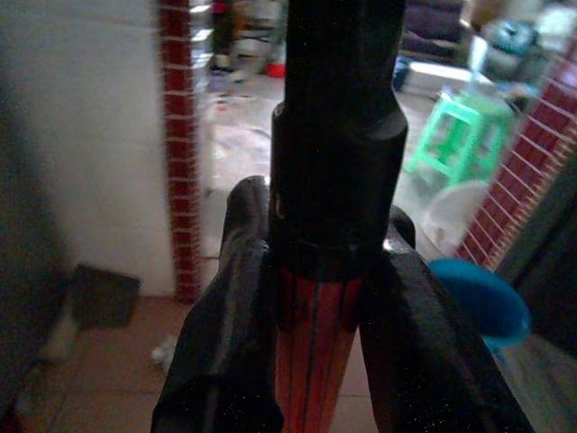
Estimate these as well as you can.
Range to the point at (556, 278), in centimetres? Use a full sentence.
Looking through the camera, the point at (556, 278) is about 97.9 centimetres away.
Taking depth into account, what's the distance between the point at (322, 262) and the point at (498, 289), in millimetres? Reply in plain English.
Straight-line distance, the point at (322, 262) to the point at (498, 289): 1010 millimetres.
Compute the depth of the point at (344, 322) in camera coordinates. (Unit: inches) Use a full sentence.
The point at (344, 322) has a depth from the camera of 3.2 inches.
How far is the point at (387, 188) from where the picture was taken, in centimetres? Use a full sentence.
The point at (387, 188) lies at roughly 6.3 centimetres from the camera.
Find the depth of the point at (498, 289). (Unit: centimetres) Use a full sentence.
The point at (498, 289) lies at roughly 91.9 centimetres from the camera.
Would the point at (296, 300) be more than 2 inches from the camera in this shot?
yes
